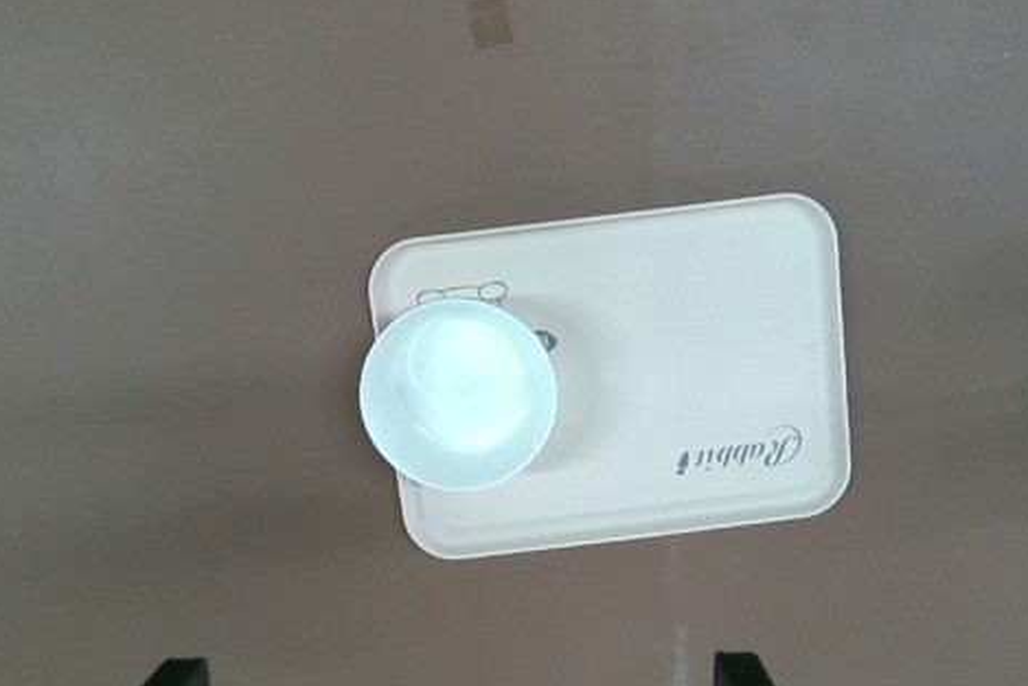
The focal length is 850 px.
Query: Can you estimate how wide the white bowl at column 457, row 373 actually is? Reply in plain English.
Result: The estimated width of the white bowl at column 457, row 373 is 11.9 centimetres.
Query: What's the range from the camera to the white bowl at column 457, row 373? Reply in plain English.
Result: The white bowl at column 457, row 373 has a depth from the camera of 55.3 centimetres.
